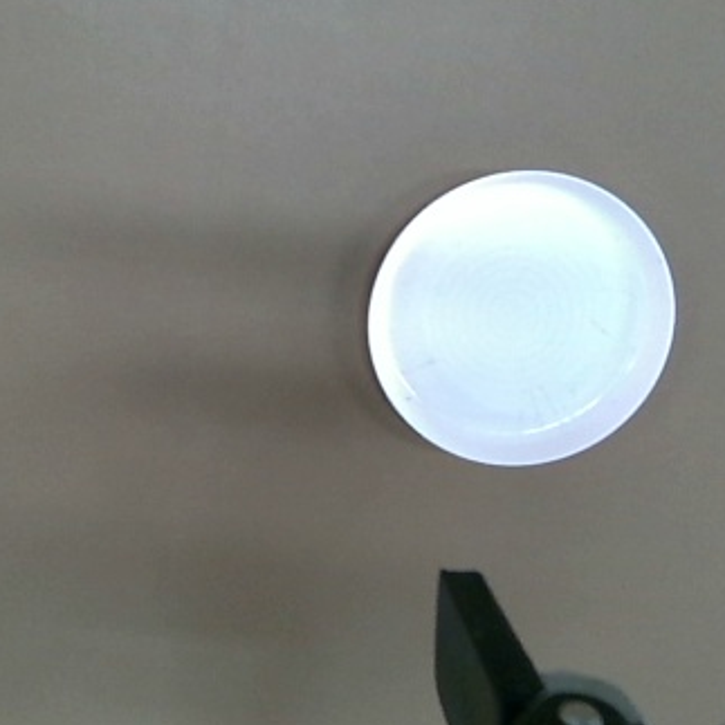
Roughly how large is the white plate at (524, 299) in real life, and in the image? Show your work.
Actual span: about 18.5 cm
Edges: (379, 270), (662, 365)
Span in the image = sqrt((662 - 379)^2 + (365 - 270)^2) = 299 px
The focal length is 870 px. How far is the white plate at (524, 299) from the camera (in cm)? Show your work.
Depth = focal length * actual span / span in the image = 870 * 18.5 / 299 = 53.8 cm
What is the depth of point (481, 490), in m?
0.570
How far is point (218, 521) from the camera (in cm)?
58.1
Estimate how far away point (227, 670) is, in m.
0.604
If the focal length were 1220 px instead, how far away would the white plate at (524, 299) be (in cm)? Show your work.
Depth = focal length * actual span / span in the image = 1220 * 18.5 / 299 = 75.5 cm
